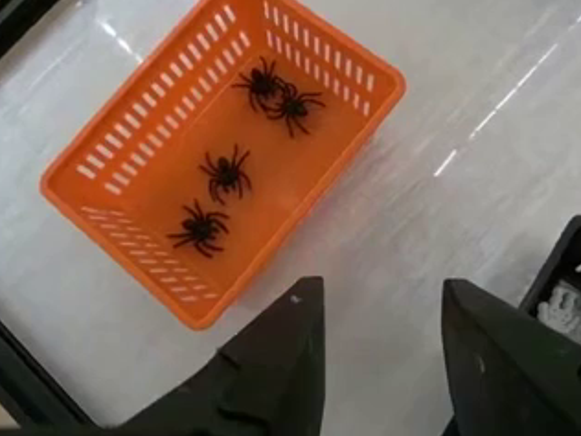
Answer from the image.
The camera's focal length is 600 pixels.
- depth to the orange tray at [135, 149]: 326 mm
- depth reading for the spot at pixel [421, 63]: 336 mm
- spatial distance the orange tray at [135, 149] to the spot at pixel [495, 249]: 200 mm
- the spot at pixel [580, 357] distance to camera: 73 mm
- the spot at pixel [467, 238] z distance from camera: 312 mm
